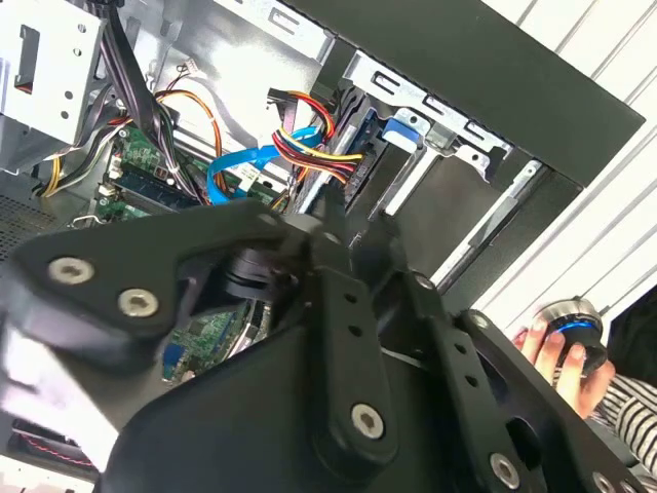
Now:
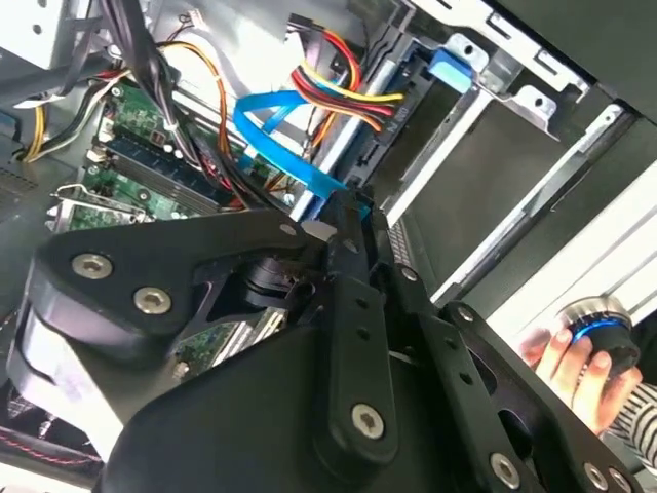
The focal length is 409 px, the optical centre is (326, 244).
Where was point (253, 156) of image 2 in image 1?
[246, 189]
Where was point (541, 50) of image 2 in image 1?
[469, 122]
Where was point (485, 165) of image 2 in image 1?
[450, 193]
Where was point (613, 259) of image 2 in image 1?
[582, 265]
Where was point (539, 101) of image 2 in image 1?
[475, 156]
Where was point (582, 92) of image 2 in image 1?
[507, 152]
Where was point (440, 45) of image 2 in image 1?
[391, 116]
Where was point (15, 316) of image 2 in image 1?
hidden
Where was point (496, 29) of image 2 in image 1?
[431, 107]
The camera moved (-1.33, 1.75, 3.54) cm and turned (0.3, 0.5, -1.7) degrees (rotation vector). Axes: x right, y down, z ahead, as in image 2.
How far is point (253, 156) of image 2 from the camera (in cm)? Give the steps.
Match in image 1: (246, 189)
Lens distortion: small
Without the rotation = (246, 189) rotated by (-0.3, -0.5, 1.7) degrees = (244, 189)
Shift in y = 189 - 156 = 33 px
Pixels from centre = 189 - 244 = -55 px
Depth = (focal length * move down - pixels from centre * move ahead) / shift = (409 * 1.75 - (-55) * 3.54) / 33 = (715.75 - (-194.7)) / 33 = 910.45 / 33 = 27.6 cm
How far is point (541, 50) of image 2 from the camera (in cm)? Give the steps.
Match in image 1: (469, 122)
Lens distortion: small
Without the rotation = (469, 122) rotated by (-0.3, -0.5, 1.7) degrees = (468, 129)
Shift in y = 129 - 50 = 79 px
Pixels from centre = 129 - 244 = -115 px
Depth = (focal length * move down - pixels from centre * move ahead) / shift = (409 * 1.75 - (-115) * 3.54) / 79 = (715.75 - (-407.1)) / 79 = 1122.85 / 79 = 14.2 cm
